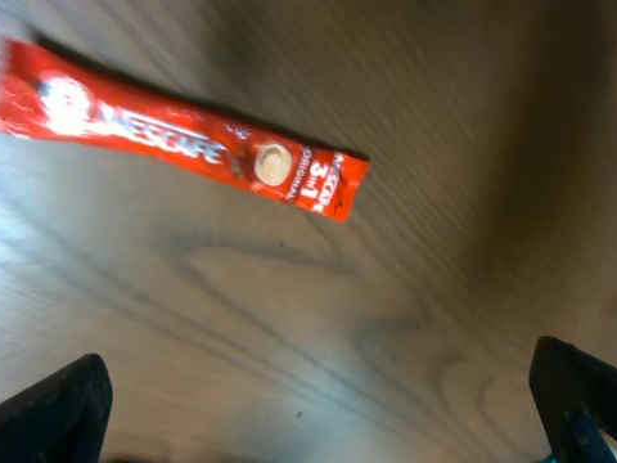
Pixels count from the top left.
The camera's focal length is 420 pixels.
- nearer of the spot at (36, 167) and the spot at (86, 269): the spot at (36, 167)
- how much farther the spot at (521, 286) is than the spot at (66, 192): 0.142 m
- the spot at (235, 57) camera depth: 0.169 m
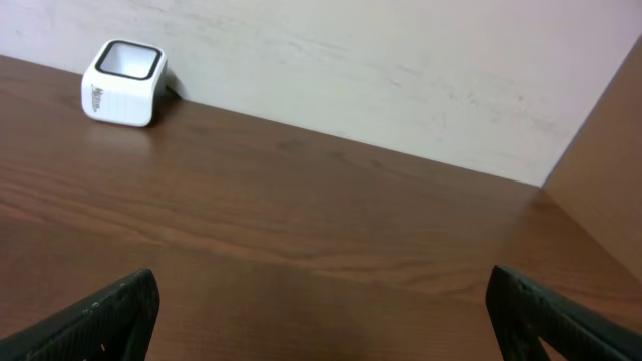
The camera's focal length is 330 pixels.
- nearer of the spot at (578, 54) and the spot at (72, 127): the spot at (72, 127)
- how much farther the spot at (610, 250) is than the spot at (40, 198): 0.209 m
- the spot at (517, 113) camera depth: 0.596 m
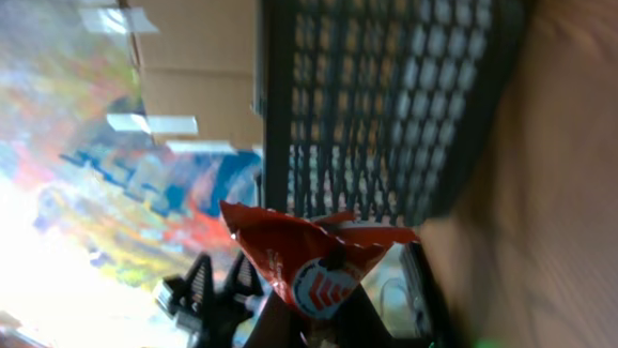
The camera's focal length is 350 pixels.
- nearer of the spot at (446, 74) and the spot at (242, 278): the spot at (446, 74)
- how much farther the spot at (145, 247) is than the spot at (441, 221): 0.685 m
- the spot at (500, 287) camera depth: 0.385 m
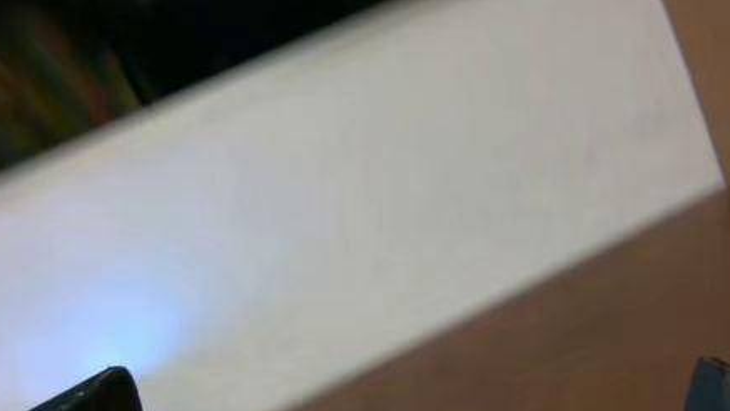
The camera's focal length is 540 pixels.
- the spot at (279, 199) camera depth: 0.616 m
